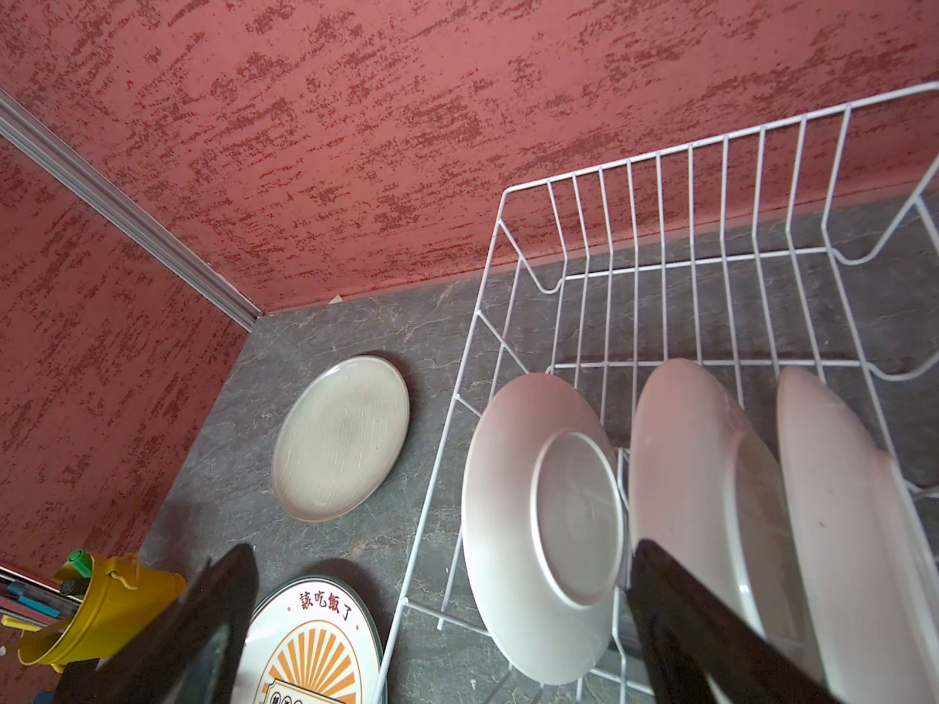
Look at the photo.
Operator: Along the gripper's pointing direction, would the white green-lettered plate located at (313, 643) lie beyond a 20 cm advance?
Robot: no
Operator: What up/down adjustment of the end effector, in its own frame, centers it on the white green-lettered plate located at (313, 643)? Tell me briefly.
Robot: It's 32 cm down in the gripper's frame.
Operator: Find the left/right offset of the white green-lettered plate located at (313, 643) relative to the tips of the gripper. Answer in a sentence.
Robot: Measured left/right from the fingertips, the white green-lettered plate located at (313, 643) sits 12 cm left.
